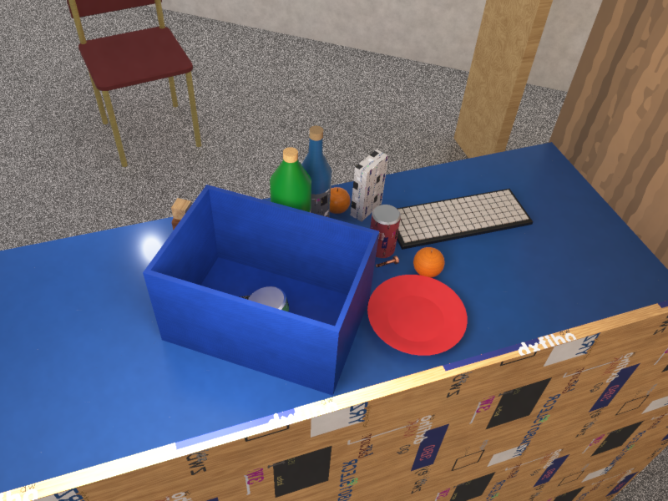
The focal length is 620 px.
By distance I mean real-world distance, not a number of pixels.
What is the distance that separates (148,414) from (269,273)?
414mm

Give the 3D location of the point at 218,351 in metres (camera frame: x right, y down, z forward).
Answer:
(-0.235, 0.204, 1.249)

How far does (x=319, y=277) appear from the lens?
1383 mm

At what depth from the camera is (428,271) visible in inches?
55.27

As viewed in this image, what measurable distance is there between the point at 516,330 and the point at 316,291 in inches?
17.78

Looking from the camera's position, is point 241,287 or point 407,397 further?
point 241,287

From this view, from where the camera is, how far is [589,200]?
165.2 cm

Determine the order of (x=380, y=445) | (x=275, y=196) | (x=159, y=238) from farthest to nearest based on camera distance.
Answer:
(x=159, y=238), (x=275, y=196), (x=380, y=445)

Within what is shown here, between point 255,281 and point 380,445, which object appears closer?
point 380,445

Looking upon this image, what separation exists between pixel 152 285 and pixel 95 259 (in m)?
0.358

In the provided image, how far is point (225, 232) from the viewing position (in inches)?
54.26

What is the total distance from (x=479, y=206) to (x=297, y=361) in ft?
2.265

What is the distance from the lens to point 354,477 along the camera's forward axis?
1.045 meters

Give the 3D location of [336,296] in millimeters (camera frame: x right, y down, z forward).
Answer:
(5, 105, 1390)

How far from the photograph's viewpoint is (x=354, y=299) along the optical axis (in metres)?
1.145

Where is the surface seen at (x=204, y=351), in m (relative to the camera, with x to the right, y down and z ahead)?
(-0.266, 0.207, 1.268)

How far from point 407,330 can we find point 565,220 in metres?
0.570

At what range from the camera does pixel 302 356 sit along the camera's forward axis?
3.796 feet

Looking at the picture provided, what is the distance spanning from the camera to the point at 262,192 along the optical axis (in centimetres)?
294.7

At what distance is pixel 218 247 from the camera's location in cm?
142.6

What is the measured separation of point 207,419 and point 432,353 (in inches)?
18.47

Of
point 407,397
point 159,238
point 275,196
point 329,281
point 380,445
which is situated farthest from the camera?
point 159,238
